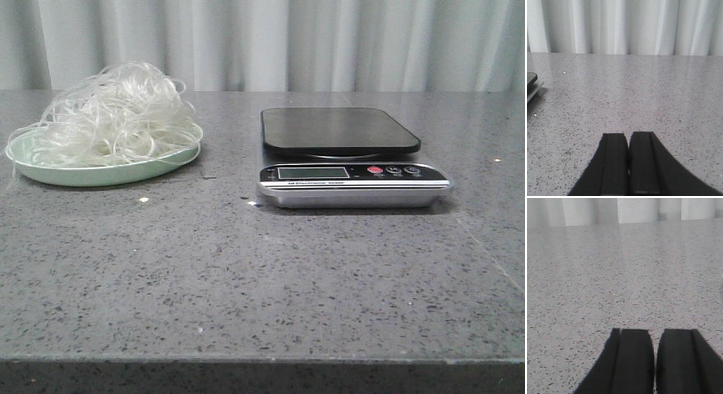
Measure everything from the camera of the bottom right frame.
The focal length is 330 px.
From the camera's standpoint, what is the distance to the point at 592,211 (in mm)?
724

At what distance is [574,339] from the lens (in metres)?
0.30

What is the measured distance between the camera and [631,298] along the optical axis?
1.210 ft

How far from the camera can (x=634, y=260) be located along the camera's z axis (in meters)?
0.48

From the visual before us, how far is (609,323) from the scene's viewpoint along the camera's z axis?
0.32m

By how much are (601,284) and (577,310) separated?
0.07 m

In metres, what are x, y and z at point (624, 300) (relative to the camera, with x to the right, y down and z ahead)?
(0.000, 0.005, 0.367)

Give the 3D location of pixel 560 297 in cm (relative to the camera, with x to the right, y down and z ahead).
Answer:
(-7.4, 0.2, 39.1)

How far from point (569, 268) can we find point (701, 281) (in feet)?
0.63

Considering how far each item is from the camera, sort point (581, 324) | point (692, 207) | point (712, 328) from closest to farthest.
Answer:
point (712, 328) → point (581, 324) → point (692, 207)

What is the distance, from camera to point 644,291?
0.38m

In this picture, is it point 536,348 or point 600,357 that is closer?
point 600,357

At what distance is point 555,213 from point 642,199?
207mm

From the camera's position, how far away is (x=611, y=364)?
0.307 ft

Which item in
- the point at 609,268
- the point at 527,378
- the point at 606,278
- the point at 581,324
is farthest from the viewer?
the point at 609,268

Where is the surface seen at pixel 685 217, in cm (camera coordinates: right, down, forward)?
(13.0, -16.9, 69.0)

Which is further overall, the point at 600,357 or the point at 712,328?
the point at 712,328

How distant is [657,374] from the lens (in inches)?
3.84

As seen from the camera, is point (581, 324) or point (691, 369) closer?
point (691, 369)

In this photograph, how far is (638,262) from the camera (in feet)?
1.56

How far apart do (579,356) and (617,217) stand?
19.79 inches

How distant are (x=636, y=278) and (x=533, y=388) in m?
0.21

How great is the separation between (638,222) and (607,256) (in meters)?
0.22
